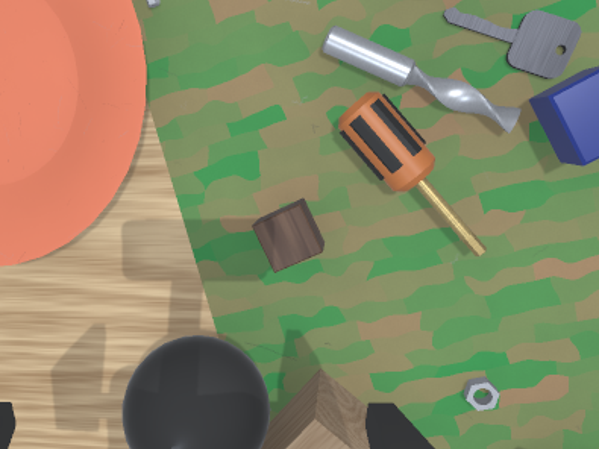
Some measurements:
The distance of point 188,90 from the nut @ 486,401 is about 20.0 cm.
The screwdriver @ 398,155 lies at a distance from the ball @ 196,413 of about 13.2 cm.
When the nut @ 486,401 and the ball @ 196,413 are compared by camera distance, the farther is the nut.
The block @ 587,116 lies at roughly 22.4 cm from the camera.
Between the block @ 587,116 and point 446,352, the distance is 11.8 cm.
The distance from the camera to point 205,87 comes out to 25.9 cm.
By my estimate, the screwdriver @ 398,155 is 23.5 cm from the camera.
The range from the camera to point 188,90 is 26.0 cm.
